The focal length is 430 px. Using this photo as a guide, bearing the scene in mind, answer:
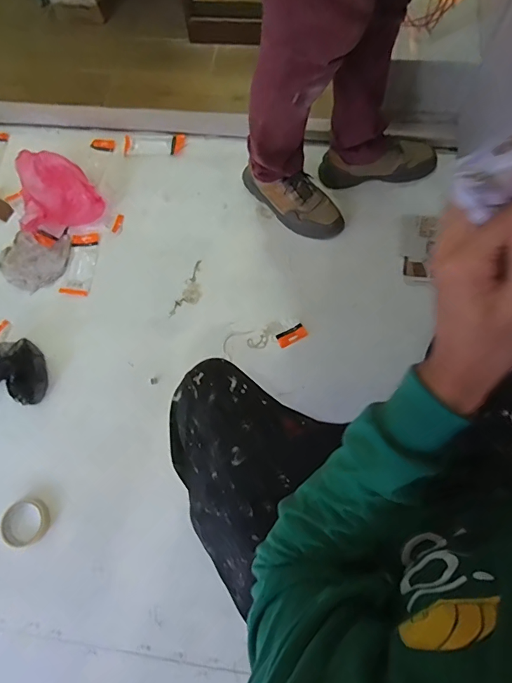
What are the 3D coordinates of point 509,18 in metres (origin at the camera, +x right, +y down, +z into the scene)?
(0.482, -0.612, 0.824)

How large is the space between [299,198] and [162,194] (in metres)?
0.36

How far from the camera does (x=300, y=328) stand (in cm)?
99.5

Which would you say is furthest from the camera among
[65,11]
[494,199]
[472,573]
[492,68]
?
[65,11]

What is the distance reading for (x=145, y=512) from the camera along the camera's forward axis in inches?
34.65

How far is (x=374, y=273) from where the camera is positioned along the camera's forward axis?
103.8cm

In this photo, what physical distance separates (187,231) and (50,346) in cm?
43.0

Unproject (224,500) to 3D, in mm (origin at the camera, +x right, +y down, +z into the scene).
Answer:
(-41, 208, 571)

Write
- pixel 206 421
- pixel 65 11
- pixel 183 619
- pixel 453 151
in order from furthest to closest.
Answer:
pixel 65 11 → pixel 453 151 → pixel 183 619 → pixel 206 421

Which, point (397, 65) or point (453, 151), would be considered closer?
point (397, 65)

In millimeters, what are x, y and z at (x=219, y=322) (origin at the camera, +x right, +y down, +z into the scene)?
(-85, -45, 1013)

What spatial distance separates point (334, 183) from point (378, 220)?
0.483 ft

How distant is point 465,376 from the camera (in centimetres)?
29.3

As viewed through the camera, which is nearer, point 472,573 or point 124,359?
point 472,573

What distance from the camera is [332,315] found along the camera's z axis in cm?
100.6

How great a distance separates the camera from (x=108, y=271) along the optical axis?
1065 millimetres

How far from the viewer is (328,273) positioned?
1.04 meters

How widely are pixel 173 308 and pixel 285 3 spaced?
630mm

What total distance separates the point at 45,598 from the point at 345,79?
1.16 meters

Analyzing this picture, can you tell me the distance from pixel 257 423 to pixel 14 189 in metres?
0.99

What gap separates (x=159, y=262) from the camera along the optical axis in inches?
42.24

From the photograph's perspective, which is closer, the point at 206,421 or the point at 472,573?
the point at 472,573

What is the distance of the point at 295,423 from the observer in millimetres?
610
